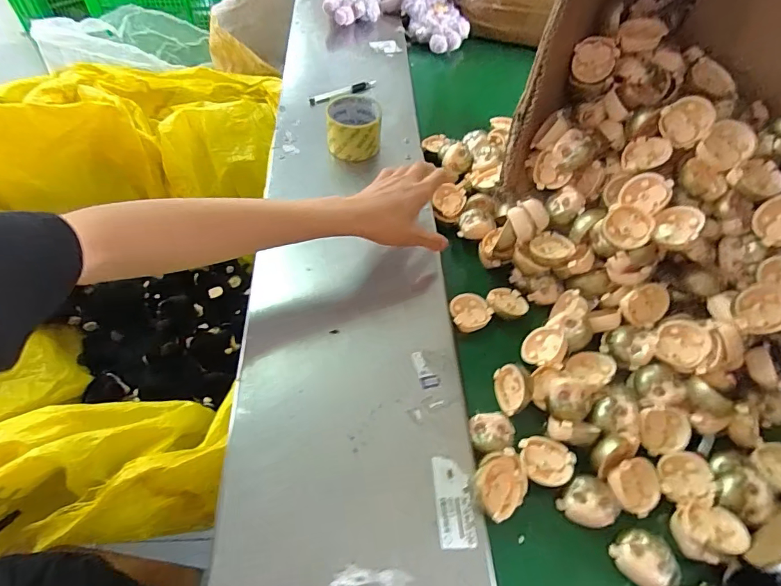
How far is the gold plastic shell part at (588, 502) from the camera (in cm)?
41.4
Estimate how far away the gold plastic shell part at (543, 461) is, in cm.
43.1
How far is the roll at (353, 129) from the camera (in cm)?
68.3
